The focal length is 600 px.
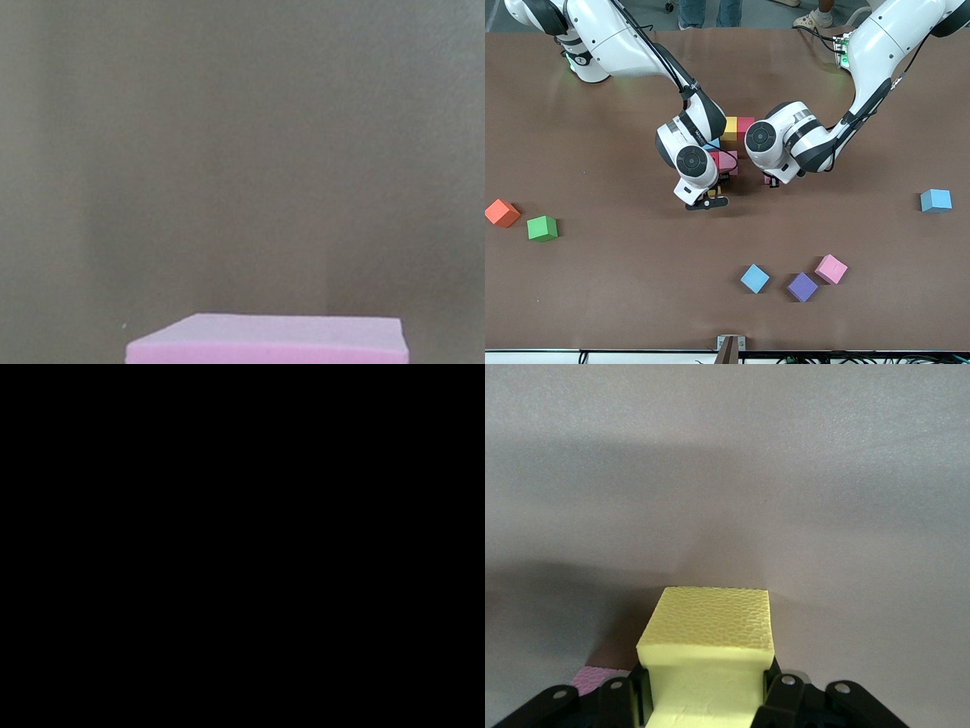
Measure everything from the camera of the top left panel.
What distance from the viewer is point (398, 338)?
5.37 inches

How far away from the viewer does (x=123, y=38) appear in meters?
0.24

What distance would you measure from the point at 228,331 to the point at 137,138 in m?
0.11

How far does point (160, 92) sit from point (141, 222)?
4.9cm

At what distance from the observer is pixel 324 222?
208 mm

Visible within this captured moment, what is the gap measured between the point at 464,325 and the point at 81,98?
164 millimetres

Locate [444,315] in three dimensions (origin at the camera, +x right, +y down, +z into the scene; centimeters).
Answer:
(6.7, 4.5, 19.3)

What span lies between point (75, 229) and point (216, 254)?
56 millimetres

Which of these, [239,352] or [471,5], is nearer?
[239,352]

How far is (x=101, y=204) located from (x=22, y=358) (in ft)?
0.22

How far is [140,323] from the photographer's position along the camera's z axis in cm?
22.3

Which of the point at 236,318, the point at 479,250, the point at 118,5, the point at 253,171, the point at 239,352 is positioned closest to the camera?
the point at 239,352

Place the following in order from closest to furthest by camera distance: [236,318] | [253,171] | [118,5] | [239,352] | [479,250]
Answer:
[239,352] < [236,318] < [479,250] < [253,171] < [118,5]

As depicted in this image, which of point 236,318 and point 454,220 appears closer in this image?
point 236,318

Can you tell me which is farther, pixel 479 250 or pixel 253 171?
pixel 253 171

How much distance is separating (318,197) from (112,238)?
79 millimetres

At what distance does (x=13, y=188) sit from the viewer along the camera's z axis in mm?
244

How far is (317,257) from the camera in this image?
207mm

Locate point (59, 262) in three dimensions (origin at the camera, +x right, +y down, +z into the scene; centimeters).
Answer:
(-6.8, 3.1, 23.5)

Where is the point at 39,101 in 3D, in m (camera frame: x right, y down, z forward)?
(-0.078, -0.031, 0.245)

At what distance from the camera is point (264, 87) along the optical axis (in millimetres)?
220

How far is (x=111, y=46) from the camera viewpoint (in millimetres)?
239

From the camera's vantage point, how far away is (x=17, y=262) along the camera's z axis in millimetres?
240
